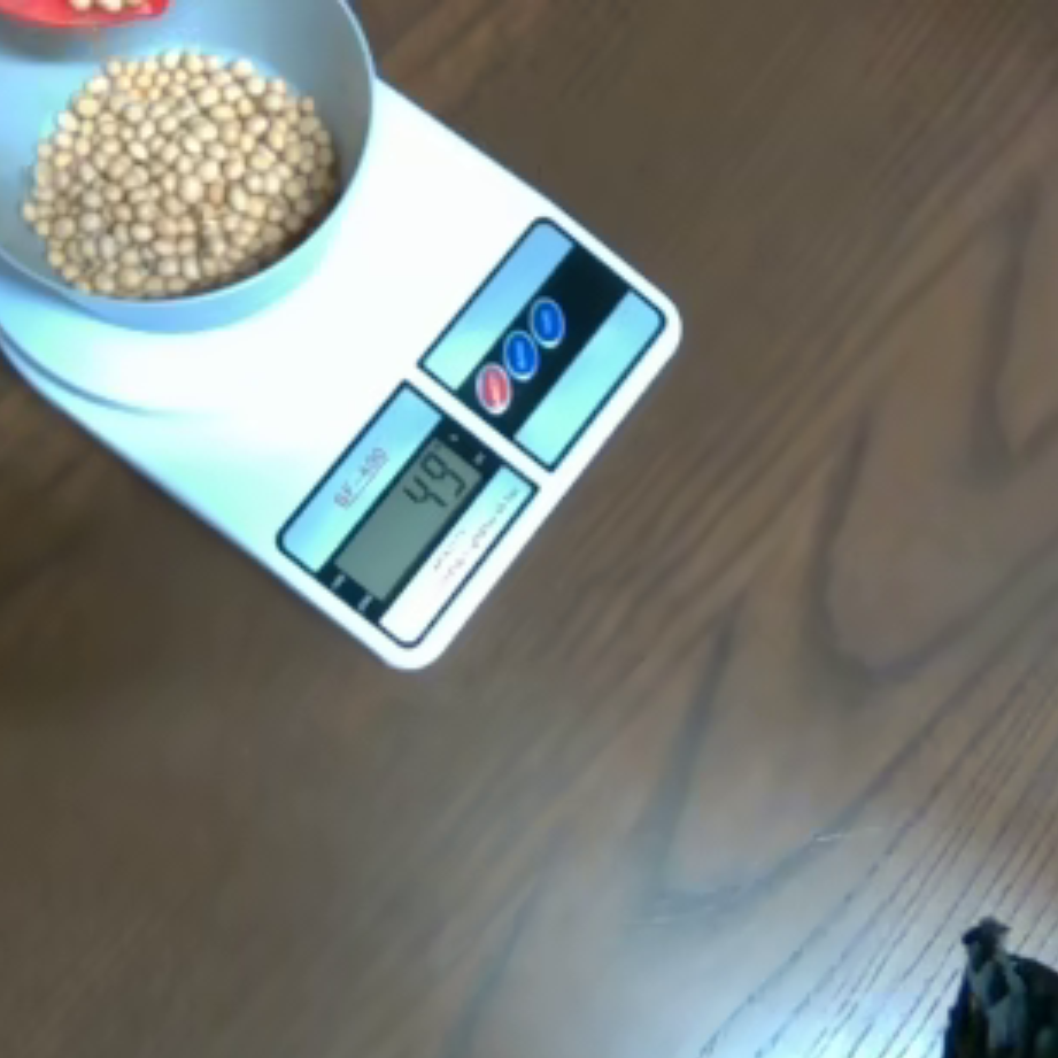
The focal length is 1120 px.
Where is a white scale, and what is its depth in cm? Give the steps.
Position in the image: (373, 429)
Opposite edges: (167, 488), (445, 128)
Apparent span = √((445 - 167)² + (488 - 128)²) = 455 px
True span ≈ 15.2 cm
Distance from the camera = focal length · true span / apparent span = 1120 · 15.2 / 455 = 37.4 cm
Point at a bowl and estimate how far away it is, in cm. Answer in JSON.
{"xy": [15, 67], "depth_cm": 32.1}
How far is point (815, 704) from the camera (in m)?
0.367
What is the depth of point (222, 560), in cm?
36.8
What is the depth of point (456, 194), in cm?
36.9
